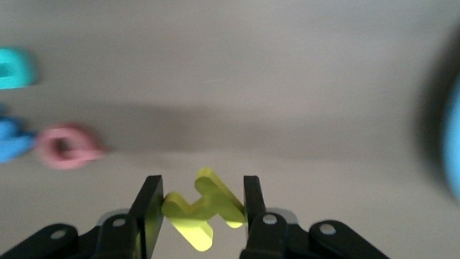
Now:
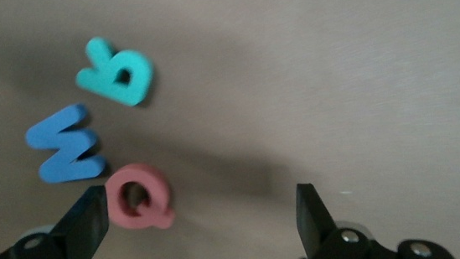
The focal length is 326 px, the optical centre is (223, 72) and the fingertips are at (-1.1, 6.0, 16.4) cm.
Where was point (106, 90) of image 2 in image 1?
out of view
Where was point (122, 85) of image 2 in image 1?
[3, 76]
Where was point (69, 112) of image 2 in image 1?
out of view
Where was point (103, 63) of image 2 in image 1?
out of view
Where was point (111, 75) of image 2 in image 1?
out of view
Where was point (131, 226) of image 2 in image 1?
[71, 166]
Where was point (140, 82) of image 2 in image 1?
[15, 69]
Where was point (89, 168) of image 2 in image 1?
[18, 142]
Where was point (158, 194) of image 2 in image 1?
[80, 139]
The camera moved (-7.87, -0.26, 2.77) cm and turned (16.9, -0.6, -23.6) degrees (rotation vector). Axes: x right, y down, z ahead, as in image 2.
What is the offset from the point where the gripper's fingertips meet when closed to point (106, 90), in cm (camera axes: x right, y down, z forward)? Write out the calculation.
In image 1: out of view, so can't triangulate
Estimated depth: about 16.1 cm
Right of the camera = (x - centre x) * depth / focal length = (106 - 223) * 16.1 / 326 = -5.8 cm
Down from the camera = (y - centre y) * depth / focal length = (90 - 72) * 16.1 / 326 = 0.9 cm
From the fingertips = (right, down, depth) - fingertips = (-5.8, 0.9, 16.1) - (-1.1, 6.0, 16.4) = (-4.7, -5.1, -0.3) cm
Between the fingers? no
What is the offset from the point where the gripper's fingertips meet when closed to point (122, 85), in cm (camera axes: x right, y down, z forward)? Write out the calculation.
In image 1: (3, 76)
Lens distortion: small
Corrected for the turn = (3, 76) rotated by (-16.9, 0.6, 23.6) degrees = (4, 82)
Parallax in x = 4 - 122 = -118 px
Pixels from centre = 4 - 223 = -219 px
Depth = (focal length * move right - pixels from centre * move ahead) / parallax = (326 * (-7.87) - (-219) * 2.77) / (-118) = (-2565.62 - (-606.63)) / (-118) = -1958.99 / (-118) = 16.6 cm
Right of the camera = (x - centre x) * depth / focal length = (122 - 223) * 16.6 / 326 = -5.1 cm
Down from the camera = (y - centre y) * depth / focal length = (85 - 72) * 16.6 / 326 = 0.7 cm
From the fingertips = (right, down, depth) - fingertips = (-5.1, 0.7, 16.6) - (-1.1, 6.0, 16.4) = (-4.0, -5.3, 0.2) cm
Between the fingers? no
